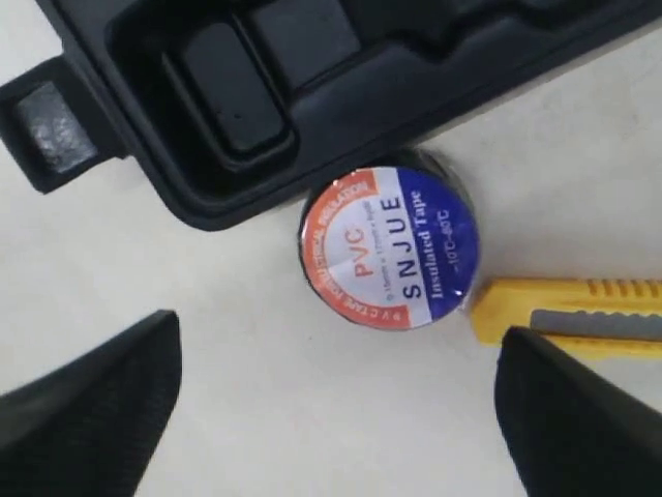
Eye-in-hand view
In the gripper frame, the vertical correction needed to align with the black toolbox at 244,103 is 5.5 centimeters up.
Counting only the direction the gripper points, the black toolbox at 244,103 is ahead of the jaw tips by 5.2 centimeters.
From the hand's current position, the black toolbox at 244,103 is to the left.
